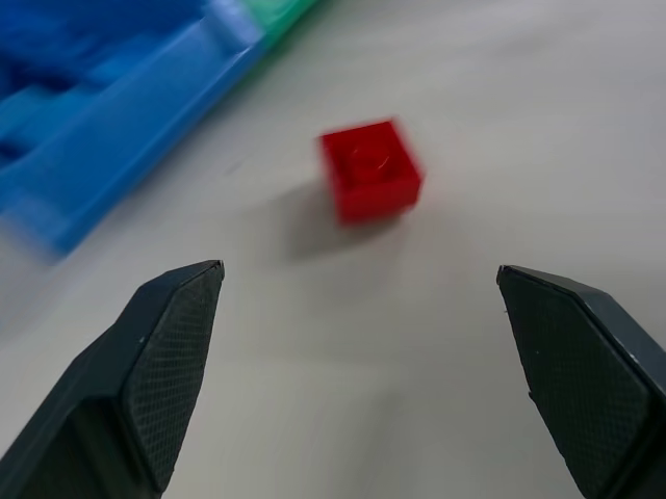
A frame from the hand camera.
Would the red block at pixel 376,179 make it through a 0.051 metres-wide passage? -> yes
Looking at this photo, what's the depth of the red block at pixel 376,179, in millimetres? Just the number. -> 154
